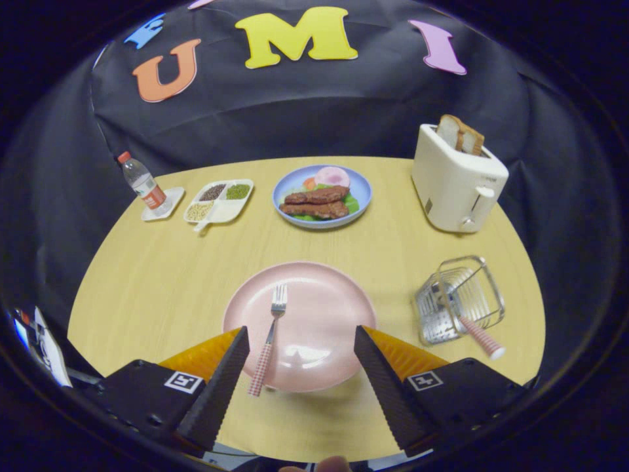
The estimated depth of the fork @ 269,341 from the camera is 22.7cm.
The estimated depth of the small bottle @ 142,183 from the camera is 36.8cm.
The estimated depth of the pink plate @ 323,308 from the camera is 26.6cm.
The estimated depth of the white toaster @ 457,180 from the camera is 25.5cm.
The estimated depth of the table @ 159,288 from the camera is 30.7cm.
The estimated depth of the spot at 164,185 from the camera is 58.5cm.
